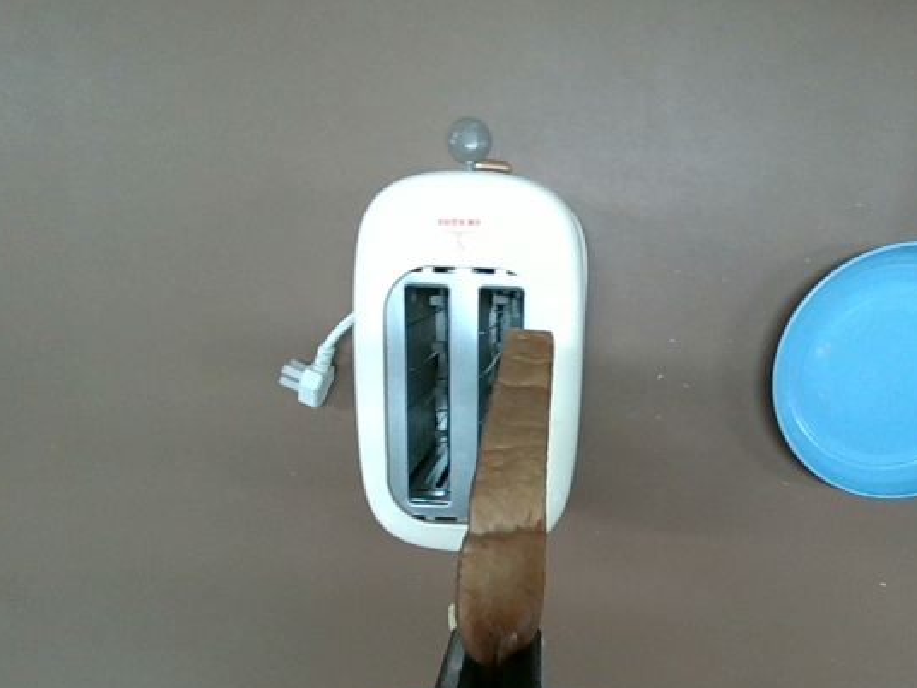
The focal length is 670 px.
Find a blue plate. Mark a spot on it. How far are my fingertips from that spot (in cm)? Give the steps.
Where the fingertips would meet: at (494, 665), depth ≈ 16.4 cm
Blue plate: at (909, 355), depth ≈ 51.1 cm
Forward = object depth − fingertip depth = 51.1 − 16.4 = 34.7 cm
Right of the fingertips ≈ 30.0 cm
Down from the fingertips ≈ -10.9 cm
Total distance = √(forward² + right² + down²) = √(34.7² + 30.0² + (-10.9)²) = 47.1 cm
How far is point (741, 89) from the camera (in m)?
0.477
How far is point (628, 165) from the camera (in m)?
0.494
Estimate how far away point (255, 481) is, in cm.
57.2
